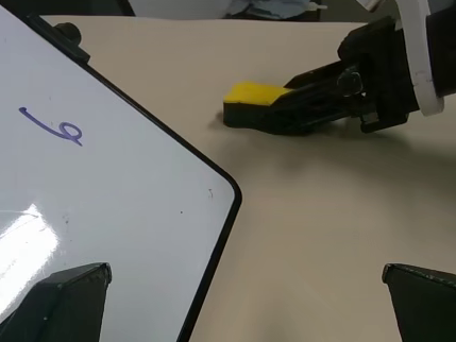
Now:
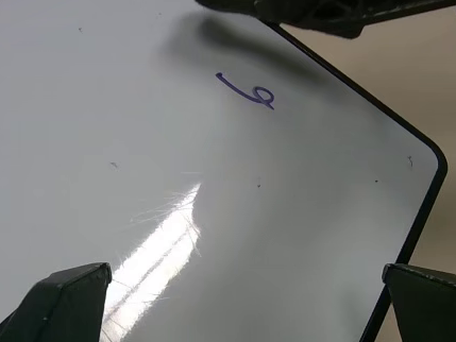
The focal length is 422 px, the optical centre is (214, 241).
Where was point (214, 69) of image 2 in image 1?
[17, 103]
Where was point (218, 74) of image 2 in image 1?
[22, 109]
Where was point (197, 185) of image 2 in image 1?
[4, 223]
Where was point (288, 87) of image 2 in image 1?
[96, 124]
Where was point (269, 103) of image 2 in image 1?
[77, 139]
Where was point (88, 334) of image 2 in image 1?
on the gripper
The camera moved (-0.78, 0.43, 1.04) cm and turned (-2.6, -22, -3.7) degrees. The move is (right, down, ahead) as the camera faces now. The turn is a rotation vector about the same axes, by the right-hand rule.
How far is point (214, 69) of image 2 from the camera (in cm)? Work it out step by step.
In image 1: (17, 103)
Lens distortion: small
Without the rotation = (17, 103) rotated by (2.6, 22, 3.7) degrees = (199, 88)
Shift in y = 88 - 69 = 19 px
Pixels from centre = 88 - 241 = -153 px
Depth = (focal length * move down - pixels from centre * move ahead) / shift = (422 * 0.43 - (-153) * 1.04) / 19 = (181.46 - (-159.12)) / 19 = 340.58 / 19 = 17.9 cm
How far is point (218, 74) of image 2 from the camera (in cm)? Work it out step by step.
In image 1: (22, 109)
Lens distortion: small
Without the rotation = (22, 109) rotated by (2.6, 22, 3.7) degrees = (203, 94)
Shift in y = 94 - 74 = 20 px
Pixels from centre = 94 - 241 = -147 px
Depth = (focal length * move down - pixels from centre * move ahead) / shift = (422 * 0.43 - (-147) * 1.04) / 20 = (181.46 - (-152.88)) / 20 = 334.34 / 20 = 16.7 cm
